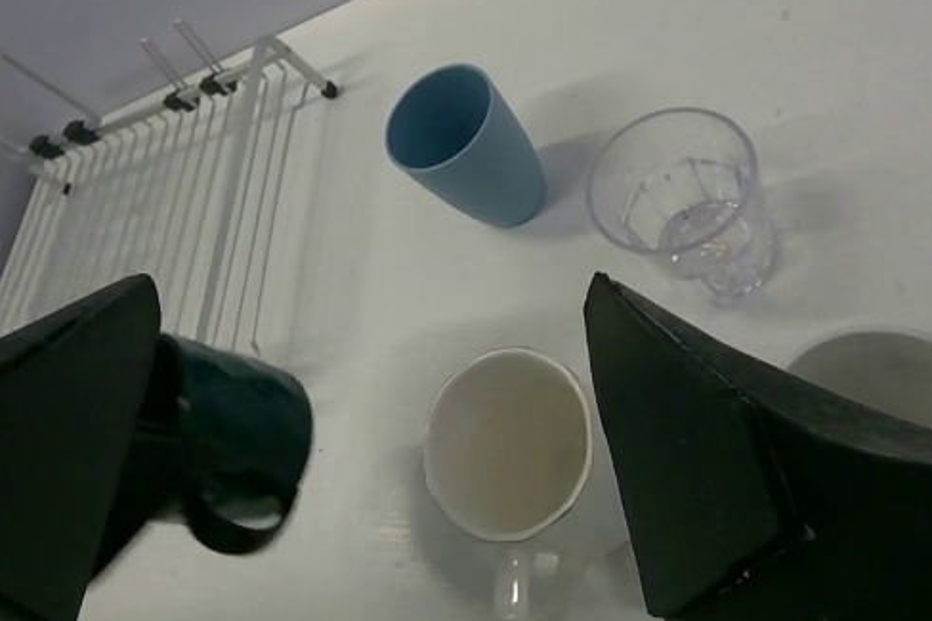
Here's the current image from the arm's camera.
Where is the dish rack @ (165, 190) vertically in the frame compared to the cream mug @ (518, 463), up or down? up
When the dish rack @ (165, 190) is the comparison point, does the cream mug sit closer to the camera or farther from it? closer
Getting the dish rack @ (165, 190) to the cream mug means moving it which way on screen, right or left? right
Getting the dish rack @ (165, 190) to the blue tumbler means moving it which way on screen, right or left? right
